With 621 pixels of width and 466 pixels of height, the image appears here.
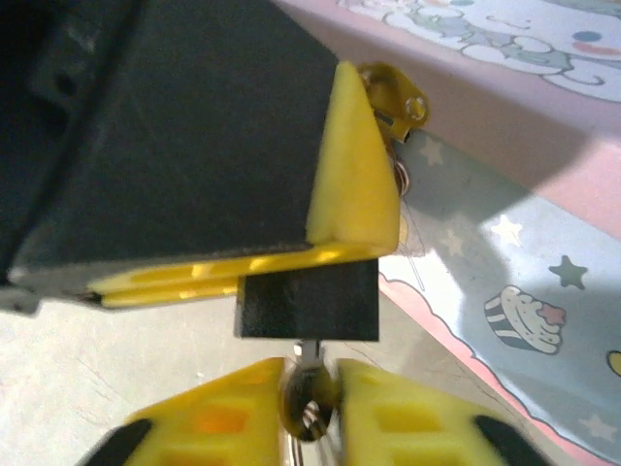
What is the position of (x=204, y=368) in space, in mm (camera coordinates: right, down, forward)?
(-45, 59, 169)

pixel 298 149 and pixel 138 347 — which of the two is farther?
pixel 138 347

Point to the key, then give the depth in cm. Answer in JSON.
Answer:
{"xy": [310, 414], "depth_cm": 8.2}

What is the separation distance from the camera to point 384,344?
0.514 feet

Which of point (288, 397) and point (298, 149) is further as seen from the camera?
point (288, 397)

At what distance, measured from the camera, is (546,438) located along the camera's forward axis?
5.02 inches

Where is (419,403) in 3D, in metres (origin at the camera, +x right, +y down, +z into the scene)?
(0.021, 0.031, 0.070)

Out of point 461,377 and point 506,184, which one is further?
point 461,377

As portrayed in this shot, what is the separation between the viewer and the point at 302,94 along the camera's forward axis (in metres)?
0.061

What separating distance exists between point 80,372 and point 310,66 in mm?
187

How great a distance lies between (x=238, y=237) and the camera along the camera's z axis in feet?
0.168

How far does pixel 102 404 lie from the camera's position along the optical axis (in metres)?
0.171

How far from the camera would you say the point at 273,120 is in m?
0.057

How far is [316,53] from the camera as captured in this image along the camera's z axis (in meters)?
0.065

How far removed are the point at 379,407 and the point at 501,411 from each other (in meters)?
0.092

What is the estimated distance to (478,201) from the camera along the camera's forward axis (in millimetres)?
96

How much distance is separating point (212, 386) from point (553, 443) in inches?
4.70

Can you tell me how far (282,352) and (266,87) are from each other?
12.9 centimetres
